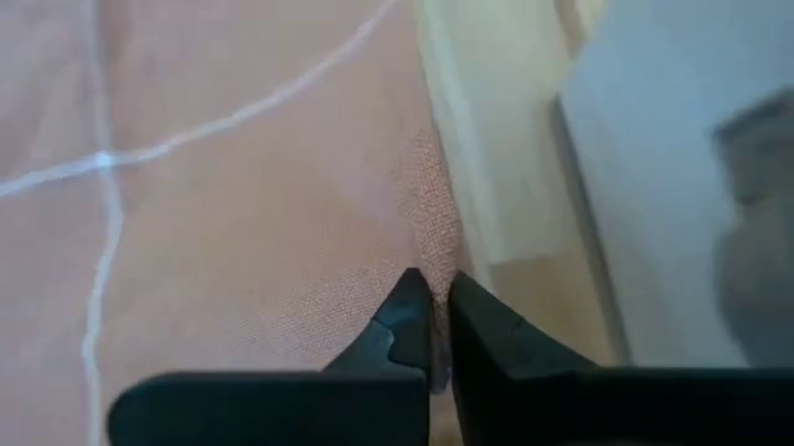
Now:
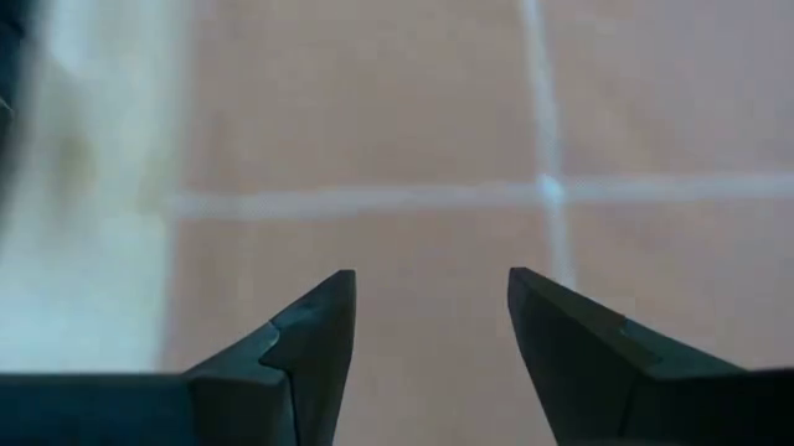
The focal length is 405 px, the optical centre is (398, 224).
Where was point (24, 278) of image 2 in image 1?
out of view
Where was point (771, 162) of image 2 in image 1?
[251, 38]
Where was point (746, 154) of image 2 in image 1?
[233, 34]
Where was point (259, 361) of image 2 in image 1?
on the gripper
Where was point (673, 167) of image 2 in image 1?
[176, 53]
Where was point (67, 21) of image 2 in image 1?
out of view
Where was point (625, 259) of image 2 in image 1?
[135, 129]
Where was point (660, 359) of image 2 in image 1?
on the gripper
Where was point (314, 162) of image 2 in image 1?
out of view
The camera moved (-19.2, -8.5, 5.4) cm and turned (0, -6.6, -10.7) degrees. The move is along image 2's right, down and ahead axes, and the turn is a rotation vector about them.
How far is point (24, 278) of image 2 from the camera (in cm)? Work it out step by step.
In image 1: out of view, so can't triangulate
Depth by eye ≈ 18.3 cm
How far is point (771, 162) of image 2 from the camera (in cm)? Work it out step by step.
In image 1: (251, 38)
Lens distortion: small
Corrected for the turn = (251, 38) rotated by (0, 6.6, 10.7) degrees = (337, 24)
Disparity in x = 337 − 771 = -434 px
Pixels from centre = 337 − 398 = -61 px
Depth = (focal length × move right − pixels from centre × move ahead) ÷ disparity = (405 × (-19.2) − (-61) × 5.4) ÷ (-434) = (-7776 − (-329.4)) ÷ (-434) = -7446.6 ÷ (-434) = 17.2 cm
